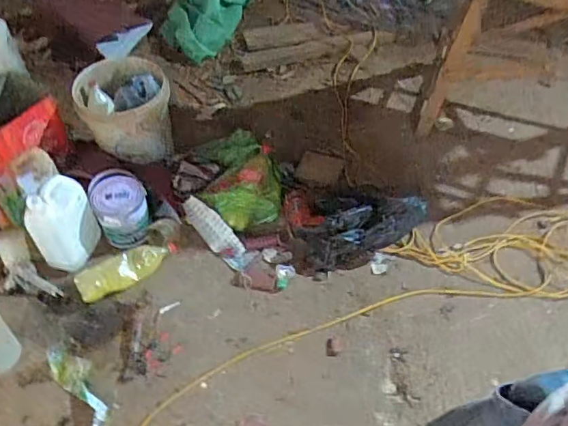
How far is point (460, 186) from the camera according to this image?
188.2cm

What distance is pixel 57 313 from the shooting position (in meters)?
1.563

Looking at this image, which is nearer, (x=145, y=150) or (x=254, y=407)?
(x=254, y=407)

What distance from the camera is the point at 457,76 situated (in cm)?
201.8

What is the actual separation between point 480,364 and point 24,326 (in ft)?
4.368

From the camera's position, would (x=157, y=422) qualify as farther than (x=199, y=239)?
No

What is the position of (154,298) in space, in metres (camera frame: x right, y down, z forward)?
(-0.402, 0.266, 1.593)

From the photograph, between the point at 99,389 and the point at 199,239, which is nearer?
the point at 99,389

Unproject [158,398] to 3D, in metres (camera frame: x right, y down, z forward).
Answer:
(-0.340, 0.500, 1.382)

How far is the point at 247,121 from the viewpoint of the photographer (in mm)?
2406

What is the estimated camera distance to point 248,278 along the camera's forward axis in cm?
159.3

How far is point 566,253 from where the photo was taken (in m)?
1.697

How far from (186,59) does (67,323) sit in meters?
1.626

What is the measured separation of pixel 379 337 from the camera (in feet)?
4.960

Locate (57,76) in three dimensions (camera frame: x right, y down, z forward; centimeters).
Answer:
(-103.2, -62.4, 234.1)

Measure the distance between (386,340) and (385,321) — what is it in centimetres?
6.1

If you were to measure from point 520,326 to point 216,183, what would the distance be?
108.3 cm

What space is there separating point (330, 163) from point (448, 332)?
77.2 cm

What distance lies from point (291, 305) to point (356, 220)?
0.343 metres

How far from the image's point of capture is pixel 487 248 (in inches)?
66.93

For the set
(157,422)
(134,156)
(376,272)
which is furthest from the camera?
(134,156)

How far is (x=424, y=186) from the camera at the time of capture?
217.1 cm

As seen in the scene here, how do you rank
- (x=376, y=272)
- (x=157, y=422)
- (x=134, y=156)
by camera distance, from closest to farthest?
(x=157, y=422) < (x=376, y=272) < (x=134, y=156)
